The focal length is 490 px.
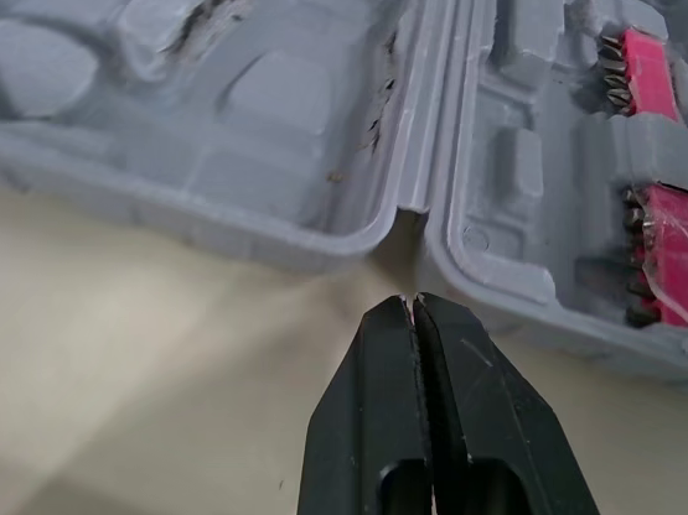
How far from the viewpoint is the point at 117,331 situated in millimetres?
104

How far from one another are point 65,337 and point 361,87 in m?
0.101

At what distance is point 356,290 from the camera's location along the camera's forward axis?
11.9 centimetres

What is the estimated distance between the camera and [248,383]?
0.105 metres

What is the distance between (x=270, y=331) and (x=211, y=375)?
16 millimetres

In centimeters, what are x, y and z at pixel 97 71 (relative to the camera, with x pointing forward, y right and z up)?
(12.0, -6.0, 4.5)

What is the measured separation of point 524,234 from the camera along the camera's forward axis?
0.135m

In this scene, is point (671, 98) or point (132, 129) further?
point (671, 98)

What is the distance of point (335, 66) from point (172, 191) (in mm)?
76

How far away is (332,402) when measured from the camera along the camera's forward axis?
6.6 cm

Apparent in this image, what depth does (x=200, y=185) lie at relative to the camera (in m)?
0.121

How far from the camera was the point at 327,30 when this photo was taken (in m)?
0.157

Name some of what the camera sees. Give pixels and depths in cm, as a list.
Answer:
- tool case (279,114): 13.5 cm

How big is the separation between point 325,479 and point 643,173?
0.427 feet

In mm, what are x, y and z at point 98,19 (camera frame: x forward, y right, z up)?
(122, -61, 59)

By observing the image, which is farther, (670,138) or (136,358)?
(670,138)

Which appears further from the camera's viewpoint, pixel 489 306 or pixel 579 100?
pixel 579 100

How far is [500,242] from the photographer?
0.132 meters
